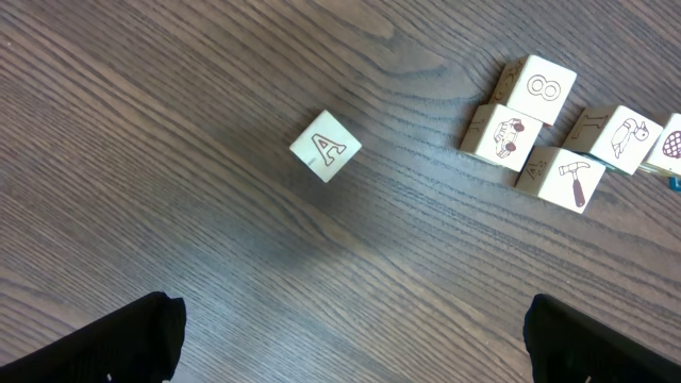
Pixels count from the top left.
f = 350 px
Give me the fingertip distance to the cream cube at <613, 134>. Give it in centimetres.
About 19.5 centimetres
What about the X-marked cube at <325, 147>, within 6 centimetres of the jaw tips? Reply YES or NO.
NO
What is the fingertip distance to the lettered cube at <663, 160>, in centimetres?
About 21.6 centimetres
